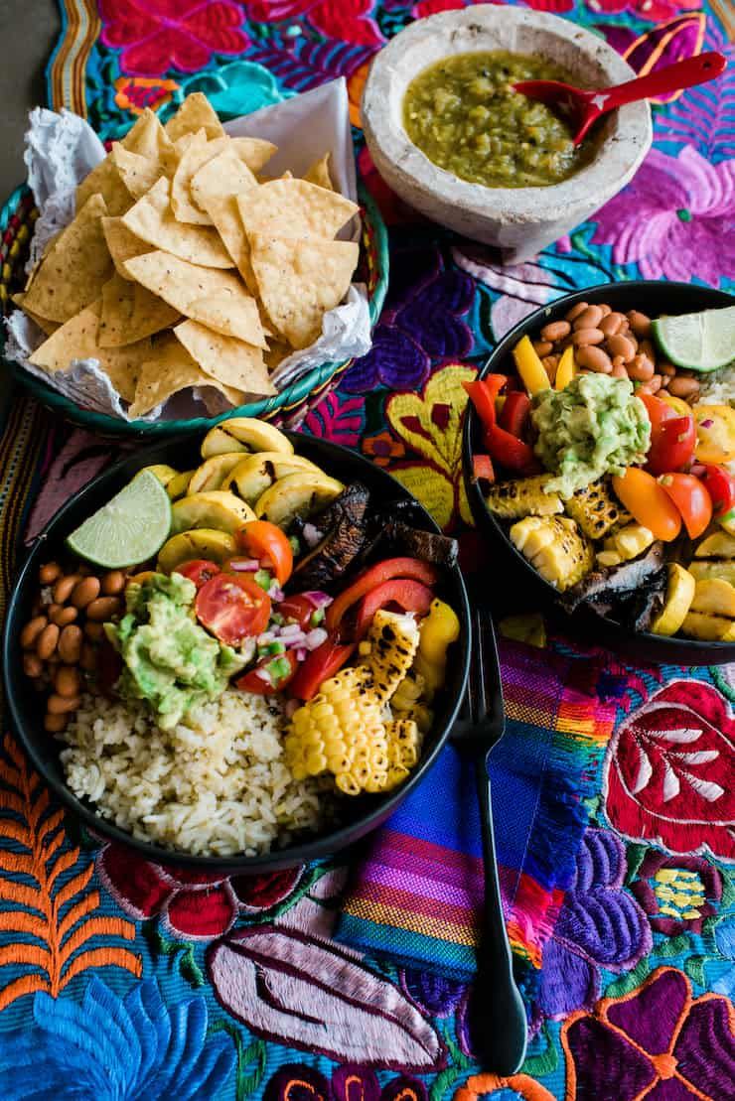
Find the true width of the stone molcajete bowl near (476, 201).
14.7 centimetres or so.

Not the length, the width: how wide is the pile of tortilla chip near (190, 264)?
Roughly 17.1 centimetres.

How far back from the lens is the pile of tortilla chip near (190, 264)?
Looks like 58.9 centimetres.

